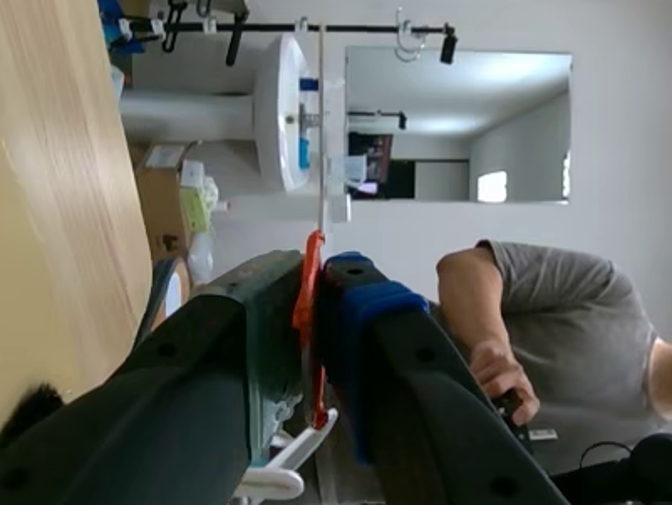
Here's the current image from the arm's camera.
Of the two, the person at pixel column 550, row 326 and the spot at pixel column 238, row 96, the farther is the spot at pixel column 238, row 96.
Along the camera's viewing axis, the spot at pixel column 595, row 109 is 8 feet out.
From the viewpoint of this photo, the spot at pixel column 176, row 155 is 7 feet away.
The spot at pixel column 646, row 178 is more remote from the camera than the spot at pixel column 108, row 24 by 2 feet.
